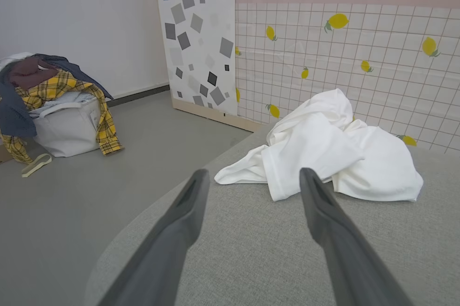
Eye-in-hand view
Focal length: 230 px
**Width across the garment at (26, 75), please.**
155 millimeters

**Compute the norm of the vector from the garment at (26, 75) to the cloth at (327, 143).**
1191 millimeters

**What depth would a depth sensor at the camera report for the garment at (26, 75)?**
894 millimeters

